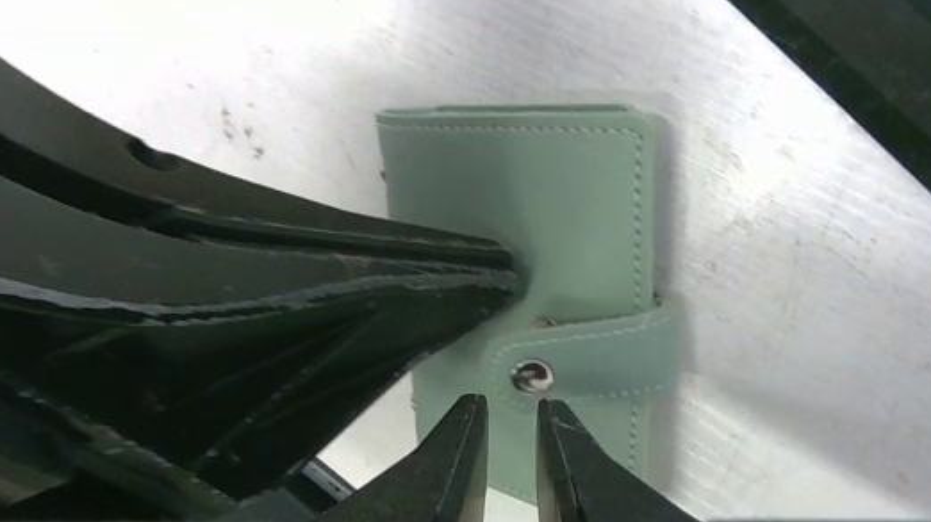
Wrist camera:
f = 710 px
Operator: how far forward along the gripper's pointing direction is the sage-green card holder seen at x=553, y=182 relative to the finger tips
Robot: Approximately 4.5 centimeters
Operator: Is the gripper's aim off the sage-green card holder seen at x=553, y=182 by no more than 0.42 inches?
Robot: No
